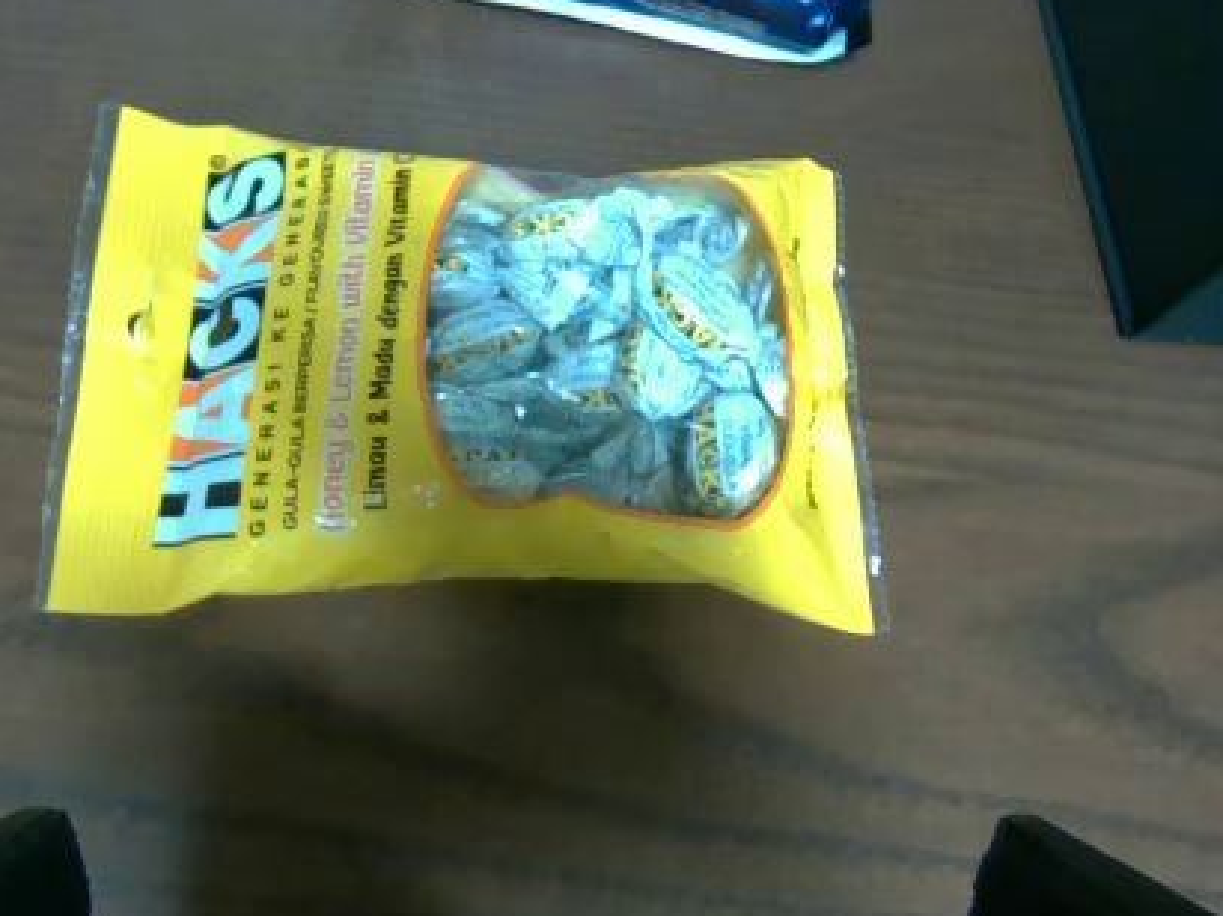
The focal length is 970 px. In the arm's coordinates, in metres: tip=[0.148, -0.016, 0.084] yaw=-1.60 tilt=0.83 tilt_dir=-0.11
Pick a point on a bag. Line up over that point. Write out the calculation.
Bag: at (438, 370)
Spot straight below the gripper: (468, 879)
Gap right in the picture: about -0.011 m
Gap up in the picture: about 0.091 m
Picture right, in the arm's axes = (cos(yaw), sin(yaw)) = (cos(-1.60), sin(-1.60)) = (-0.029, -1.000)
Picture up, in the arm's axes = (-sin(yaw), cos(yaw)) = (1.000, -0.029)
Move = gap right * picture right + gap up * picture up = -0.011 * (-0.029, -1.000) + 0.091 * (1.000, -0.029) = (0.091, 0.008) m
New position = tip + move = (0.148, -0.016) + (0.091, 0.008) = (0.239, -0.008) m
Distance to move = sqrt(0.091^2 + 0.008^2) = 0.091 m
Lined up before the move (within 0.02 m)? 0.091 >= 0.02, so no
